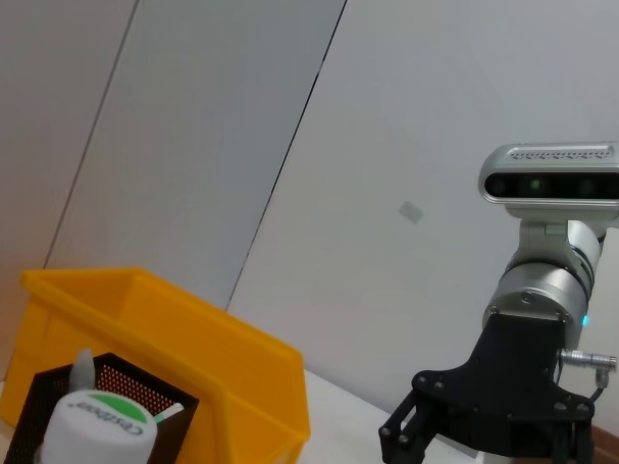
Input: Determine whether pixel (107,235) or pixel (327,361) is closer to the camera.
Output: pixel (107,235)
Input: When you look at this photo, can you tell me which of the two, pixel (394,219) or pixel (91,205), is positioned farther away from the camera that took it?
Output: pixel (394,219)
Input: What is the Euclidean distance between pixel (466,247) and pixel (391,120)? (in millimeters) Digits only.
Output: 202
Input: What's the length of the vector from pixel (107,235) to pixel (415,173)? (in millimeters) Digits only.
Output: 437
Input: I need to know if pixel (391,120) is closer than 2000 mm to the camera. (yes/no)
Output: yes
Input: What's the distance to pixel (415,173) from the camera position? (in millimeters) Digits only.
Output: 858
